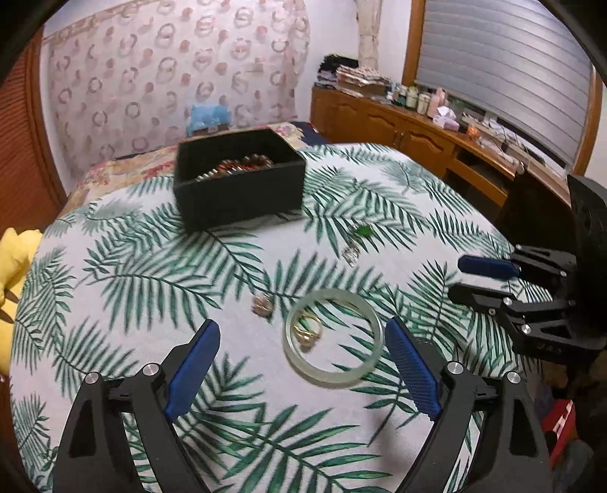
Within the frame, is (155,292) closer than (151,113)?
Yes

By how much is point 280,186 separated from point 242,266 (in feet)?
0.280

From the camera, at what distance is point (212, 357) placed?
10.0cm

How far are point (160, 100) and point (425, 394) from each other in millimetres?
2166

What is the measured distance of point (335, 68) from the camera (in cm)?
150.4

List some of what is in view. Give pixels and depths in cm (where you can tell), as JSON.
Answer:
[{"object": "green pendant", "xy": [364, 231], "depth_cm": 22.7}, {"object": "black rectangular open box", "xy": [239, 182], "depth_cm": 19.5}, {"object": "small pinkish gold-wired charm", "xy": [263, 304], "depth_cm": 16.9}, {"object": "leaf-print tablecloth", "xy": [152, 266], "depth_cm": 18.2}, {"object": "pale green translucent bangle", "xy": [332, 337]}, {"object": "wooden sideboard", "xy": [399, 125], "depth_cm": 120.1}]

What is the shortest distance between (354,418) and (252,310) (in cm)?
10.4

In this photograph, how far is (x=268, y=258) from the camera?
200mm

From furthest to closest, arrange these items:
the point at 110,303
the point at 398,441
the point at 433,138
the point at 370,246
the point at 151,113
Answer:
the point at 151,113, the point at 433,138, the point at 370,246, the point at 110,303, the point at 398,441

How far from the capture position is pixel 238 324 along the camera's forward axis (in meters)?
0.157

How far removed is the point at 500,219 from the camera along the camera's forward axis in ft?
1.894

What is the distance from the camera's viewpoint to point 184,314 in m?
0.156

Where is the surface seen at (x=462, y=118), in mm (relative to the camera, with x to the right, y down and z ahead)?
(1070, -938, 1088)

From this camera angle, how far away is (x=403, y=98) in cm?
136.4

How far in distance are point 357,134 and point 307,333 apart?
69.93 inches

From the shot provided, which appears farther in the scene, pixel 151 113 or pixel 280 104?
pixel 280 104

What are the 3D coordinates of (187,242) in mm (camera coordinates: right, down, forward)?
(-111, -15, 205)

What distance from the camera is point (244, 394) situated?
124 mm
